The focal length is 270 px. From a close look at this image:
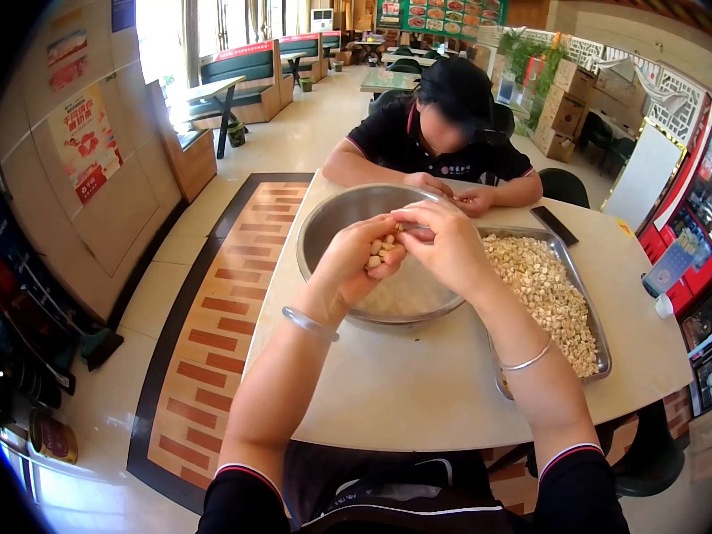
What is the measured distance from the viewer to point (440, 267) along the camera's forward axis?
0.267 m

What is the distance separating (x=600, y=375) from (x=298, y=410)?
1.695 ft

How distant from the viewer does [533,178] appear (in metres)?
0.620

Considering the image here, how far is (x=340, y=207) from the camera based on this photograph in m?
0.412

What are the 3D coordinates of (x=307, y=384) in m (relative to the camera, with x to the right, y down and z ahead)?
(-0.056, 0.131, 0.282)

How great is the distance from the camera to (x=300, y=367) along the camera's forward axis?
0.274 meters

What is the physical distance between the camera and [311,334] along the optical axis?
0.278 m

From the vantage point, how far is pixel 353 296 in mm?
296

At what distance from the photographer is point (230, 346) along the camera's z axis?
1.161m

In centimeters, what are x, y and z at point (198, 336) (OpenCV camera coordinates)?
(-79.8, 33.9, 117.8)

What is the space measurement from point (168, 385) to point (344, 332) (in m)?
1.149

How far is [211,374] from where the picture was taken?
1.061 meters

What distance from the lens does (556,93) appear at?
6.184ft

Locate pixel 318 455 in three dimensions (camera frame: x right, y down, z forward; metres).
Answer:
(-0.100, 0.448, 0.537)
